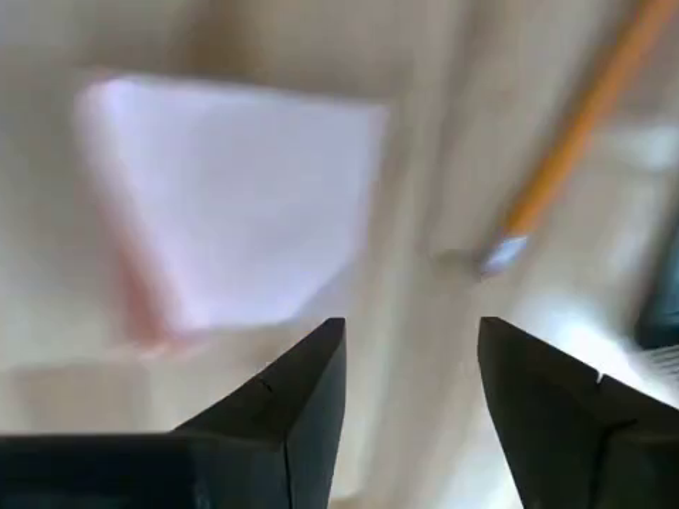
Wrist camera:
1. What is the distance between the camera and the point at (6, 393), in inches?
That's 6.4 inches.
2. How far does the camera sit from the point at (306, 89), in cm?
I'd estimate 13.2 centimetres.
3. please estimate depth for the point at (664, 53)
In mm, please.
It's 150 millimetres away.
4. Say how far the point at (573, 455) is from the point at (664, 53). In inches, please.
~6.1 inches
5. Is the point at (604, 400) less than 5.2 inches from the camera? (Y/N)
Y
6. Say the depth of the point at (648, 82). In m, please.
I'd say 0.155 metres.
